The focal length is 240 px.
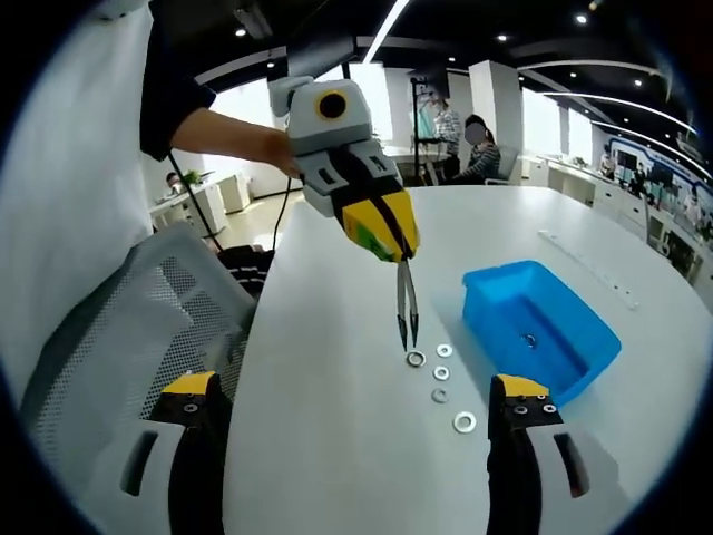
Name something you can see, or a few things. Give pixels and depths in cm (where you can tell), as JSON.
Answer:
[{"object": "washer", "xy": [414, 359], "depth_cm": 21.0}, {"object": "tweezers", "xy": [402, 303]}, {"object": "mesh chair", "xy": [168, 302]}]

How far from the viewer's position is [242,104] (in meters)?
3.146

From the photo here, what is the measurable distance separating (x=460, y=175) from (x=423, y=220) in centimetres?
187.7

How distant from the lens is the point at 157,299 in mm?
201

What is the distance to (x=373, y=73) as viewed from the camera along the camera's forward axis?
3.143 metres

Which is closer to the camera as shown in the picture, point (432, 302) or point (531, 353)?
point (531, 353)

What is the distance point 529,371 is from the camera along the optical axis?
0.441ft

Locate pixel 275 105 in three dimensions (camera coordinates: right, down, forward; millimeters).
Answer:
(-74, -150, 164)

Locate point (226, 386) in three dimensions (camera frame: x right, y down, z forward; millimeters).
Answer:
(-141, 123, 204)

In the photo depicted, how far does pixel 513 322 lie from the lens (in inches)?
8.83

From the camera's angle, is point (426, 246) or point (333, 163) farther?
point (426, 246)

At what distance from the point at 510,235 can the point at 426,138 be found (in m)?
1.642

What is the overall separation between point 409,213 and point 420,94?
207.2 cm

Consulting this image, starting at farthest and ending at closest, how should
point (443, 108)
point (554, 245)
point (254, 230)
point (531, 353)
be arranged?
1. point (254, 230)
2. point (443, 108)
3. point (554, 245)
4. point (531, 353)

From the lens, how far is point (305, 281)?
0.342 m

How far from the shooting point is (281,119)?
3.441 meters

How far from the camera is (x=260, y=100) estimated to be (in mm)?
3192

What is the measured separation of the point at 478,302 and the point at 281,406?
0.684 ft
